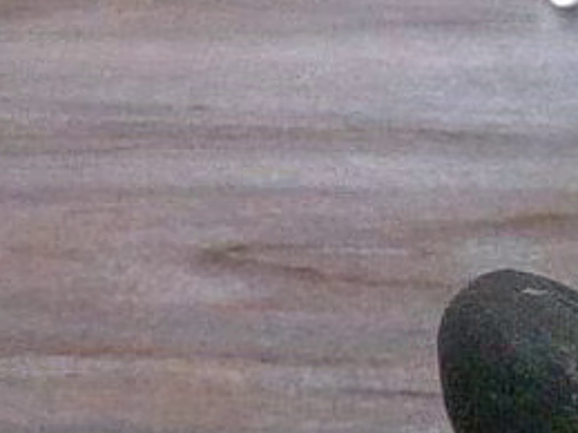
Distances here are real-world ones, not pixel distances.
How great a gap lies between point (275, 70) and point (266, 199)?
78 mm

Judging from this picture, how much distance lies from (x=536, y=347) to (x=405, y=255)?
14.3 cm

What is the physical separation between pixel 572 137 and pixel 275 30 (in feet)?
0.352

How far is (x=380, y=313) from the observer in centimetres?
20.9

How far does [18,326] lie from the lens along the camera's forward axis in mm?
188

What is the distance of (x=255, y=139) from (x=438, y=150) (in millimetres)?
52

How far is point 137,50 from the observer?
309 mm

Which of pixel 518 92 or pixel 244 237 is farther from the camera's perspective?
pixel 518 92

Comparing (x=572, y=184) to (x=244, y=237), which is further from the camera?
(x=572, y=184)

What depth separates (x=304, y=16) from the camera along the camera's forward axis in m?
0.348

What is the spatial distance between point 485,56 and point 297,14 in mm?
69

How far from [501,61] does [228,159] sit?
123 millimetres

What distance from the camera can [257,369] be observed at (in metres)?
0.188

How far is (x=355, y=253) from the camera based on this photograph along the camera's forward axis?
0.226 meters

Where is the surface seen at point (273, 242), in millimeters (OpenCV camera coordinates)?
(-4, 6, 226)

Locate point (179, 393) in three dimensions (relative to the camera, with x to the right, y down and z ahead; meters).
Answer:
(-0.022, 0.035, 0.179)

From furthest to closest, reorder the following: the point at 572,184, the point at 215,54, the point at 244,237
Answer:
the point at 215,54 → the point at 572,184 → the point at 244,237

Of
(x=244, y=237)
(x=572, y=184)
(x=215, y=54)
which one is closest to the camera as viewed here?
(x=244, y=237)

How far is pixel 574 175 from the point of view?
0.889ft

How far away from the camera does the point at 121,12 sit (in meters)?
0.333

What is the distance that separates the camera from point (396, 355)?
0.198 meters

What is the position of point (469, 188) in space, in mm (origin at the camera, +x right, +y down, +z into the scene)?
(47, -7, 258)
